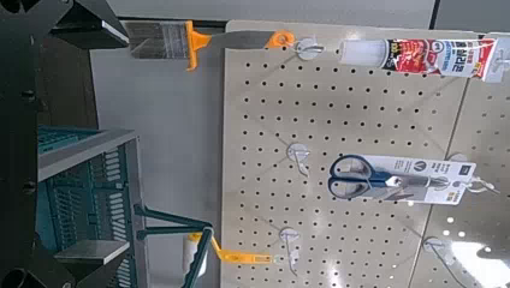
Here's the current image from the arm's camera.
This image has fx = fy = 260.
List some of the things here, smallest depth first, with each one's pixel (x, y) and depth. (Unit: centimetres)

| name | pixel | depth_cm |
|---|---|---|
| silicone sealant tube | [461, 58] | 32.3 |
| teal plastic basket | [48, 138] | 35.8 |
| blue-handled scissors | [356, 184] | 39.6 |
| teal plastic basket | [89, 199] | 40.3 |
| pegboard hook | [308, 48] | 42.1 |
| yellow paint roller | [190, 245] | 43.9 |
| pegboard hook | [297, 153] | 46.8 |
| pegboard hook | [485, 186] | 47.0 |
| pegboard hook | [288, 234] | 51.6 |

